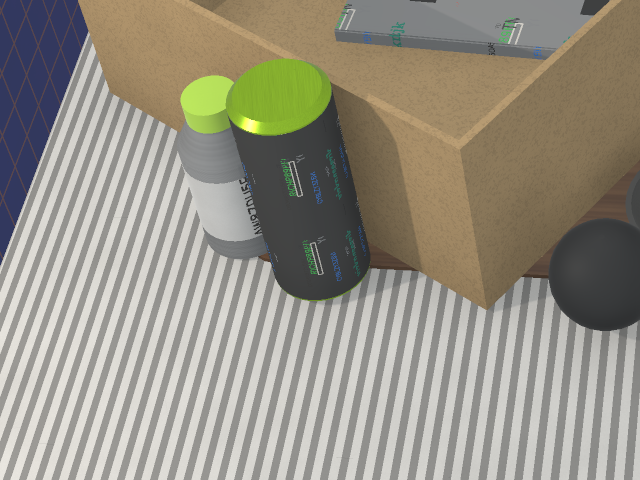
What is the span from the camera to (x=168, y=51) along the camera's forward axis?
1052 millimetres

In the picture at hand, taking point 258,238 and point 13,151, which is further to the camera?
point 13,151

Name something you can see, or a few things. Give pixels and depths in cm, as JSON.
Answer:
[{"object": "ball", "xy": [598, 274], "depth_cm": 91.9}]

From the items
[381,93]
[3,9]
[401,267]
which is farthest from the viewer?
[3,9]

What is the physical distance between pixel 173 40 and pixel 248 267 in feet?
0.433

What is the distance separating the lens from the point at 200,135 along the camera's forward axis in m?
0.980

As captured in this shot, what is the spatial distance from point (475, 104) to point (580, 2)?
0.309 ft

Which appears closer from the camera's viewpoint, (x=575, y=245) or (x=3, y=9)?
(x=575, y=245)

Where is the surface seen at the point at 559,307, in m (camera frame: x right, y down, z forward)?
(0.120, 0.034, 0.947)

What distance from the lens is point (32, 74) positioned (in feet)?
5.705

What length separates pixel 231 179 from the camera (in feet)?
3.248

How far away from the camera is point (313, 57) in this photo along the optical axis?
3.715 feet

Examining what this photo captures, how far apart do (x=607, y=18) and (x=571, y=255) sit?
4.76 inches

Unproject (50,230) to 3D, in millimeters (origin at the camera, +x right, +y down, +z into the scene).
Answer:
(-155, -5, 1081)

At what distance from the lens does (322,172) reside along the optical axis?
936 millimetres

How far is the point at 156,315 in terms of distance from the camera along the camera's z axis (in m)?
1.023

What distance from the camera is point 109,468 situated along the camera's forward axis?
3.145ft

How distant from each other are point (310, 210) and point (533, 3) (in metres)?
0.247
